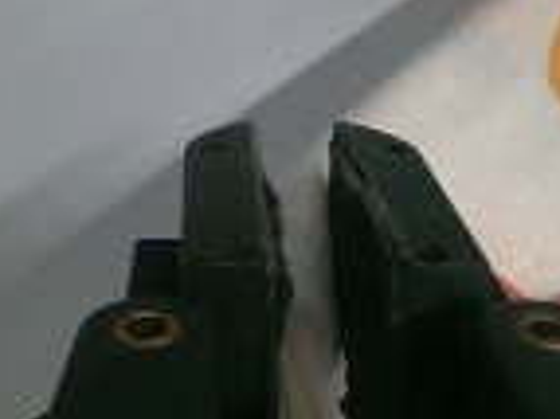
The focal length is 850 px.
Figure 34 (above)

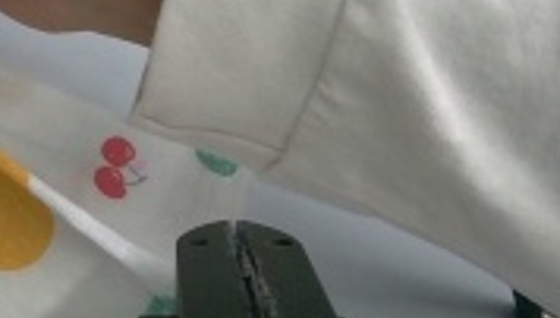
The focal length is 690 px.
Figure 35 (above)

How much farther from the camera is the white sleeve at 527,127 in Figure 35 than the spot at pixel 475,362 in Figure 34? 112 mm
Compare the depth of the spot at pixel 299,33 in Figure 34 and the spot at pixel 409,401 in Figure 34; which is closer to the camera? The spot at pixel 409,401 in Figure 34
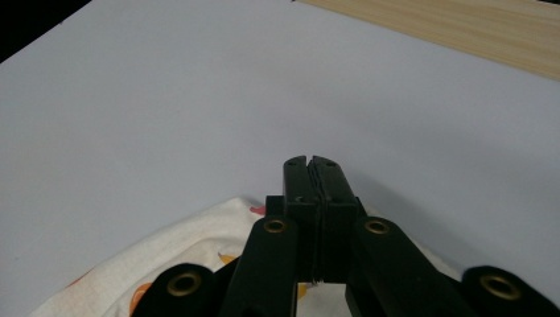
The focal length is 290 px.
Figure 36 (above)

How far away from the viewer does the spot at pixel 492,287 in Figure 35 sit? 328 mm
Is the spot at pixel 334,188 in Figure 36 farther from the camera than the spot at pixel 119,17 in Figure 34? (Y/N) N
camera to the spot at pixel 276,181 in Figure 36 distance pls 152 mm
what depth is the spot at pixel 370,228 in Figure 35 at 317 mm
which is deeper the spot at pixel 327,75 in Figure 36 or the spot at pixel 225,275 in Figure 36 The spot at pixel 327,75 in Figure 36
